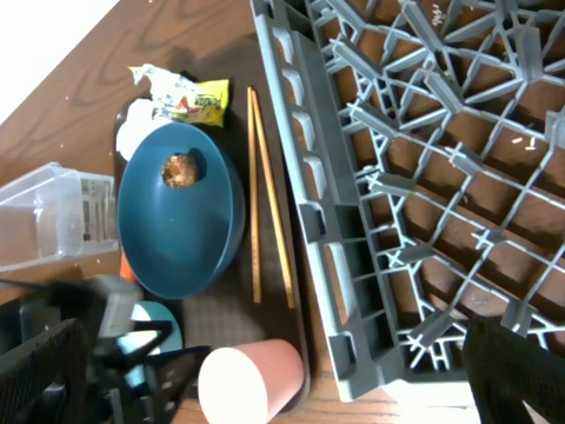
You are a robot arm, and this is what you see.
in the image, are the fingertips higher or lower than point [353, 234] lower
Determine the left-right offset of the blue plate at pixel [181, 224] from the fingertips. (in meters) left: 0.127 metres
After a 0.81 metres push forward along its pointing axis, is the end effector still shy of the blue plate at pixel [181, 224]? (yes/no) no
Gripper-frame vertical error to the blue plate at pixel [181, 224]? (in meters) down: 0.149 metres
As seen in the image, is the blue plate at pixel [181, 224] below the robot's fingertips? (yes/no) no
